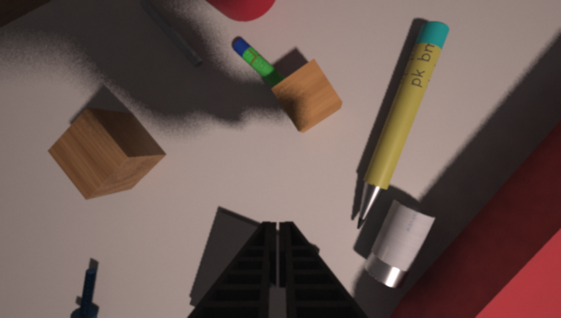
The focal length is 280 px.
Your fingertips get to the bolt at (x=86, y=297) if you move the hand 16 centimetres left, 12 centimetres down and 9 centimetres forward.
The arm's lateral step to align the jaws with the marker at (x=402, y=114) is 8 centimetres right.
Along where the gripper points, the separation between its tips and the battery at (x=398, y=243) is 6 centimetres.
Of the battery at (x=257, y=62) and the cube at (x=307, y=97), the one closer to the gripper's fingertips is the cube.
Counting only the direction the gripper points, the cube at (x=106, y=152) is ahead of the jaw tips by 9 centimetres.
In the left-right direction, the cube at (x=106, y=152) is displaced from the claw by 11 centimetres left.
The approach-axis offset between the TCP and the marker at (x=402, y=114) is 9 centimetres.
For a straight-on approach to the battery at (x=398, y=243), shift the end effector 7 centimetres right and 4 centimetres down.
